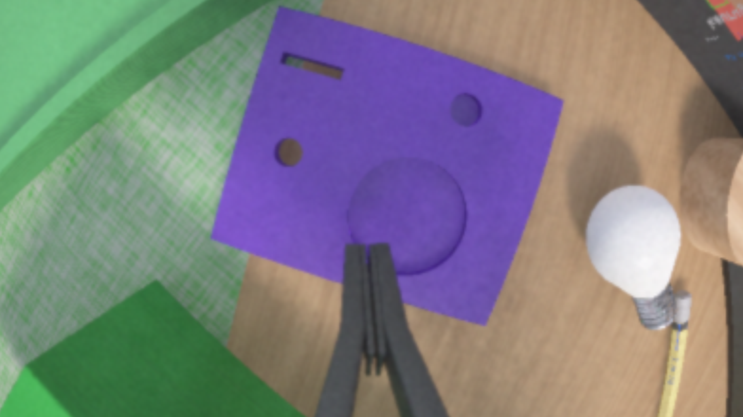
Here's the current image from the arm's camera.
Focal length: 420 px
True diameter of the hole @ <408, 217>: 0.041m
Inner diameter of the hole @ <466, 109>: 0.011m
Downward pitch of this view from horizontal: 81 deg
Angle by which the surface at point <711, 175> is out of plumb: 0 deg
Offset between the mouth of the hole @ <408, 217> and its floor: 0.004m
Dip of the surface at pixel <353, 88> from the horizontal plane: 0 deg
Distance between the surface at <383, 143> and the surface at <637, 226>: 0.089m
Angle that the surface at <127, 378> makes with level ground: 90 deg
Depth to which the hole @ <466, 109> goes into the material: 0.005m
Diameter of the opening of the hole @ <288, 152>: 0.010m
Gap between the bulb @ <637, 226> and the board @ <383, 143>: 0.023m
